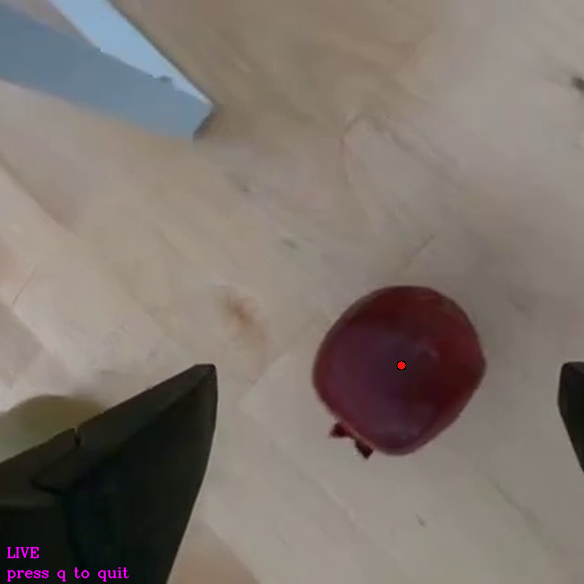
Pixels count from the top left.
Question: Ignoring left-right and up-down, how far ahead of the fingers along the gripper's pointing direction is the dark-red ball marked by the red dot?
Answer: 1.0 inches.

